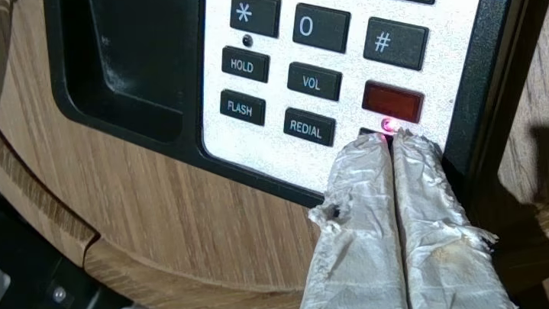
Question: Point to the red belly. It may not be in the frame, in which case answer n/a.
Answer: n/a

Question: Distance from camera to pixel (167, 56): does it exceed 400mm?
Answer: no

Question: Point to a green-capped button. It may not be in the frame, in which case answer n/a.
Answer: n/a

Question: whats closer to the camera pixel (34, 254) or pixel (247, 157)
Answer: pixel (247, 157)

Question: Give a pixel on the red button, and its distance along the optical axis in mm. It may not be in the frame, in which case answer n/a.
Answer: (393, 101), 120mm

